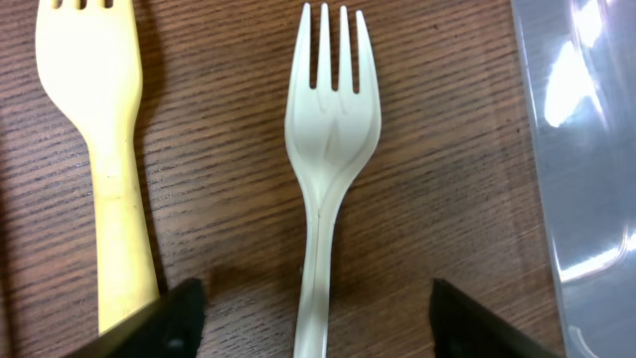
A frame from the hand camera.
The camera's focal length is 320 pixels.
To wedge a folded napkin into the gap between the white fork at (x=332, y=118) and the yellow fork at (x=86, y=46), which side of the yellow fork at (x=86, y=46) should it go against, from the camera's view: left or right? right
If x runs from the photo's left edge rightward, is the white fork at (x=332, y=118)'s x minus the yellow fork at (x=86, y=46)'s x negative? no
